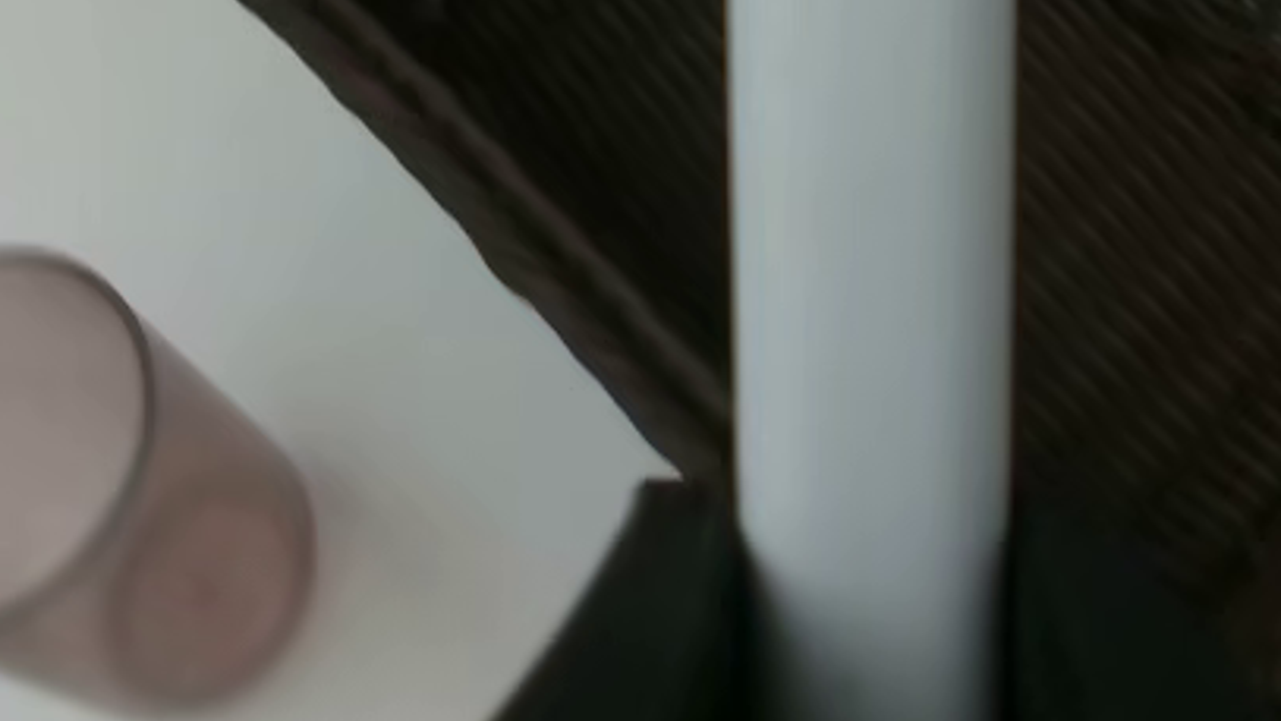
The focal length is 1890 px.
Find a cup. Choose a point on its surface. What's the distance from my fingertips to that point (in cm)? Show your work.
Where the fingertips would meet: pixel (892, 585), depth ≈ 12.0 cm
Cup: pixel (48, 505), depth ≈ 39.8 cm
Forward = object depth - fingertip depth = 39.8 - 12.0 = 27.8 cm
Right of the fingertips ≈ -16.5 cm
Down from the fingertips ≈ 5.4 cm
Distance = sqrt(forward^2 + right^2 + down^2) = sqrt(27.8^2 + (-16.5)^2 + 5.4^2) = 32.8 cm
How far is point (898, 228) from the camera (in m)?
0.097
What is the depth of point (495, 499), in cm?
42.4
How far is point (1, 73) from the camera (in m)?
0.492
